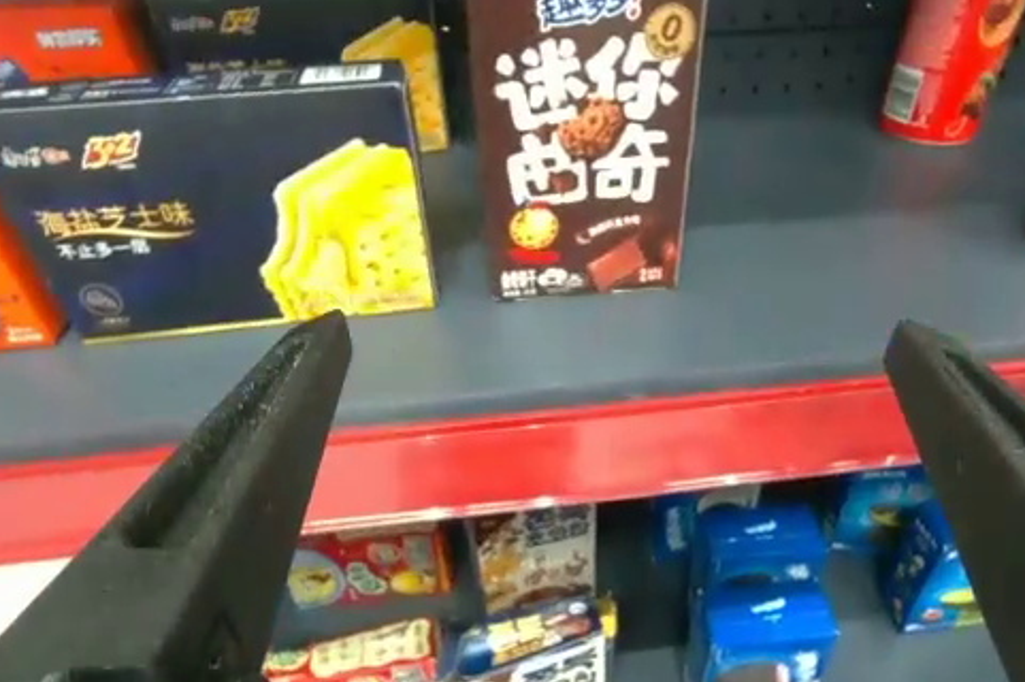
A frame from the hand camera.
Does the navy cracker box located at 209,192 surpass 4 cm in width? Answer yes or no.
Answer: yes
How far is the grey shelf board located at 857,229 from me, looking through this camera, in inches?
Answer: roughly 15 in
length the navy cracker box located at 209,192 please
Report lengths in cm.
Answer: roughly 16 cm
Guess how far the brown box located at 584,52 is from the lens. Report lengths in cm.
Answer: roughly 27 cm
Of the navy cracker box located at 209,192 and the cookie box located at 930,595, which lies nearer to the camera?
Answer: the navy cracker box
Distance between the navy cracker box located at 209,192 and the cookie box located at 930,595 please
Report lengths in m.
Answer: roughly 0.61 m
